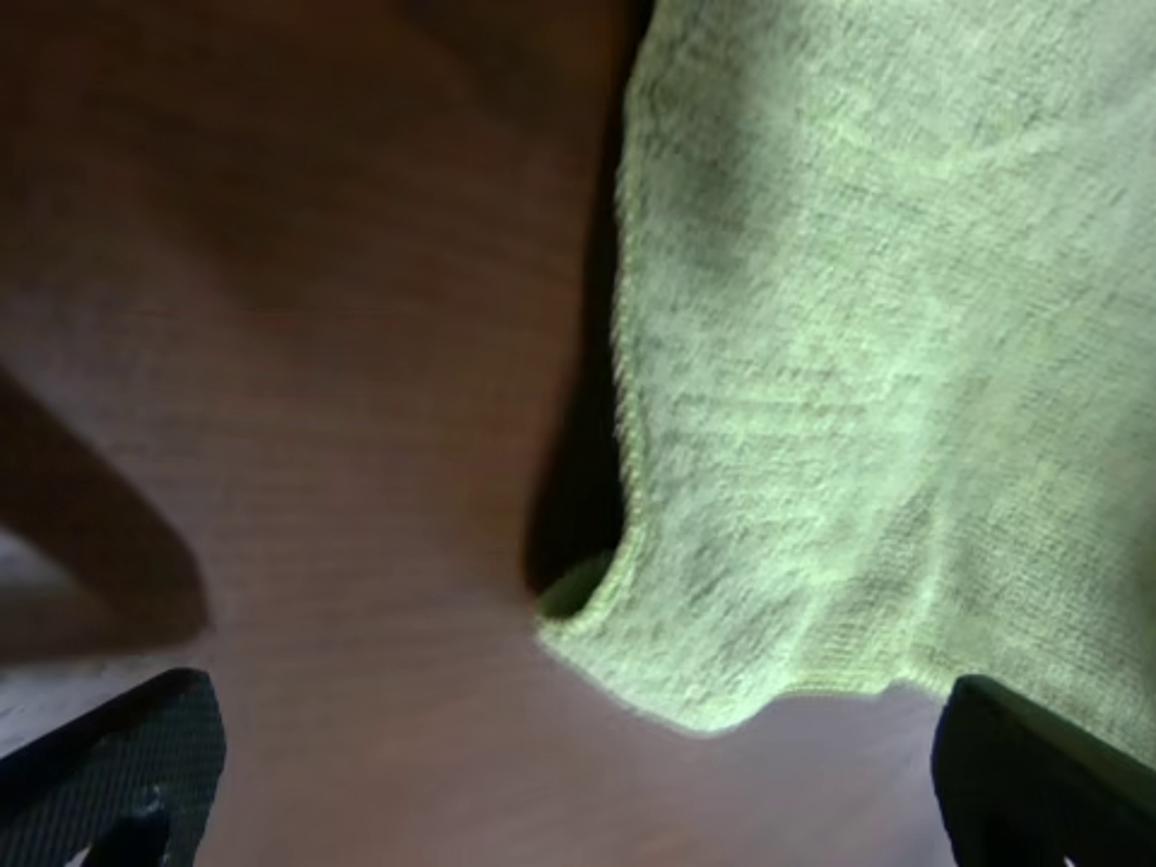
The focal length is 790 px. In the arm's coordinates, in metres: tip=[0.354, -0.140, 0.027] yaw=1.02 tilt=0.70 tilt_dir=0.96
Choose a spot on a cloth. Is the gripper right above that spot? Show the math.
Cloth: pixel (974, 338)
Going straight down, the gripper lands at: (398, 554)
Gap right in the picture ≈ 0.146 m
Gap up in the picture ≈ 0.006 m
Picture right, in the arm's axes = (cos(yaw), sin(yaw)) = (cos(1.02), sin(1.02)) = (0.523, 0.852)
Picture up, in the arm's axes = (-sin(yaw), cos(yaw)) = (-0.852, 0.523)
Move = gap right × picture right + gap up × picture up = 0.146 × (0.523, 0.852) + 0.006 × (-0.852, 0.523) = (0.071, 0.128) m
Goal = tip + move = (0.354, -0.140) + (0.071, 0.128) = (0.425, -0.012) m
Length of the move = √(0.071² + 0.128²) = 0.146 m
Lined up (within 0.02 m)? 0.146 ≥ 0.02, so no
